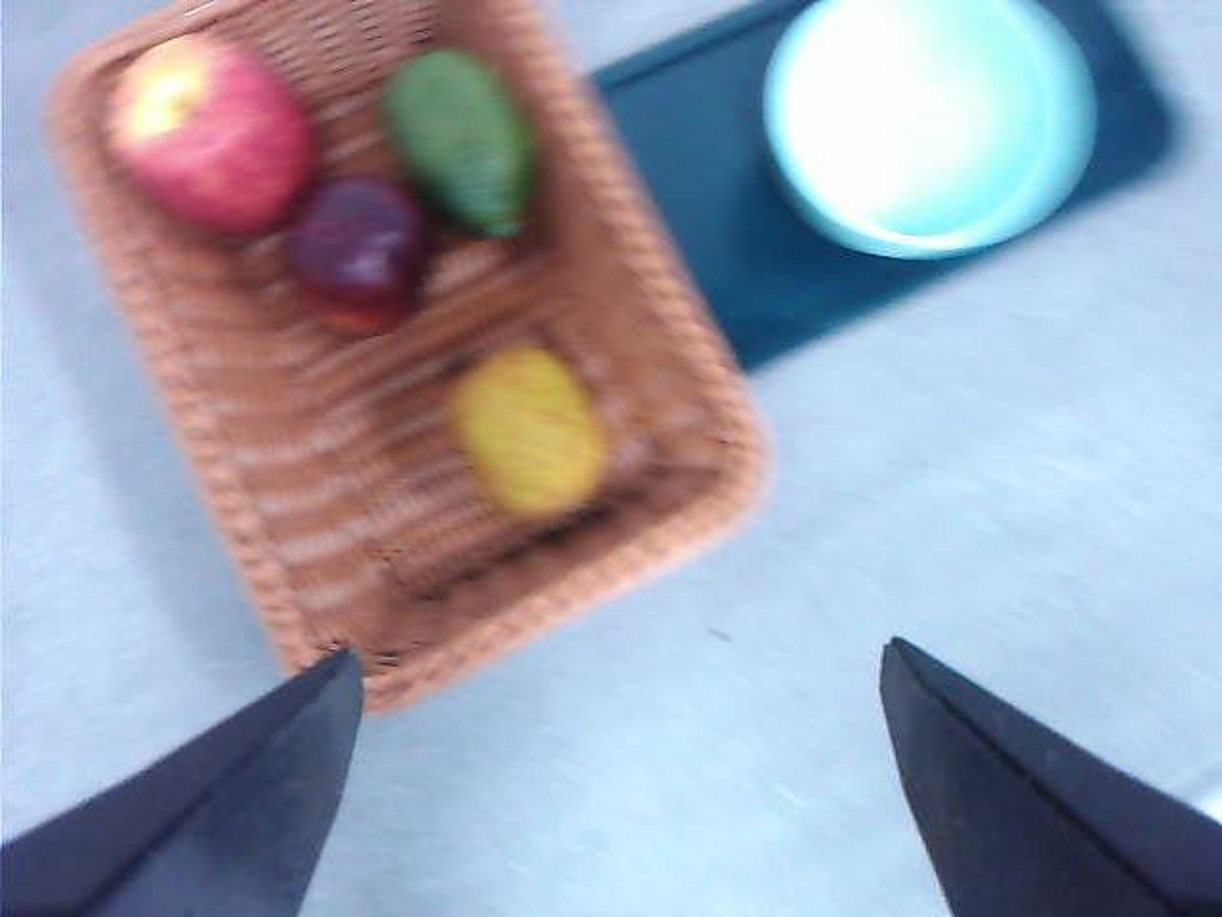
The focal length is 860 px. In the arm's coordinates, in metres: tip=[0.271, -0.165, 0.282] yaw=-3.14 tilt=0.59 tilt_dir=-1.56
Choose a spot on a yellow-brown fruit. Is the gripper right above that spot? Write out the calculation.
Yellow-brown fruit: pixel (527, 432)
Where the gripper would land: (633, 667)
Offset right in the picture ≈ -0.040 m
Offset up in the picture ≈ 0.089 m
Picture right, in the arm's axes = (cos(yaw), sin(yaw)) = (cos(-3.14), sin(-3.14)) = (-1.000, -0.002)
Picture up, in the arm's axes = (-sin(yaw), cos(yaw)) = (0.002, -1.000)
Move = offset right * picture right + offset up * picture up = -0.040 * (-1.000, -0.002) + 0.089 * (0.002, -1.000) = (0.040, -0.089) m
Target = tip + move = (0.271, -0.165) + (0.040, -0.089) = (0.311, -0.254) m
Distance to move = sqrt(0.040^2 + (-0.089)^2) = 0.098 m
Lined up (within 0.02 m)? 0.098 >= 0.02, so no
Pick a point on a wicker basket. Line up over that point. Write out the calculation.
Wicker basket: pixel (249, 497)
Where the gripper would land: (633, 667)
Offset right in the picture ≈ -0.145 m
Offset up in the picture ≈ 0.064 m
Picture right, in the arm's axes = (cos(yaw), sin(yaw)) = (cos(-3.14), sin(-3.14)) = (-1.000, -0.002)
Picture up, in the arm's axes = (-sin(yaw), cos(yaw)) = (0.002, -1.000)
Move = offset right * picture right + offset up * picture up = -0.145 * (-1.000, -0.002) + 0.064 * (0.002, -1.000) = (0.145, -0.064) m
Target = tip + move = (0.271, -0.165) + (0.145, -0.064) = (0.416, -0.229) m
Distance to move = sqrt(0.145^2 + (-0.064)^2) = 0.158 m
Lined up already (within 0.02 m)? 0.158 >= 0.02, so no
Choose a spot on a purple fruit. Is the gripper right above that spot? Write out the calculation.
Purple fruit: pixel (354, 249)
Where the gripper would land: (633, 667)
Offset right in the picture ≈ -0.107 m
Offset up in the picture ≈ 0.158 m
Picture right, in the arm's axes = (cos(yaw), sin(yaw)) = (cos(-3.14), sin(-3.14)) = (-1.000, -0.002)
Picture up, in the arm's axes = (-sin(yaw), cos(yaw)) = (0.002, -1.000)
Move = offset right * picture right + offset up * picture up = -0.107 * (-1.000, -0.002) + 0.158 * (0.002, -1.000) = (0.107, -0.158) m
Target = tip + move = (0.271, -0.165) + (0.107, -0.158) = (0.378, -0.323) m
Distance to move = sqrt(0.107^2 + (-0.158)^2) = 0.191 m
Lined up (within 0.02 m)? 0.191 >= 0.02, so no
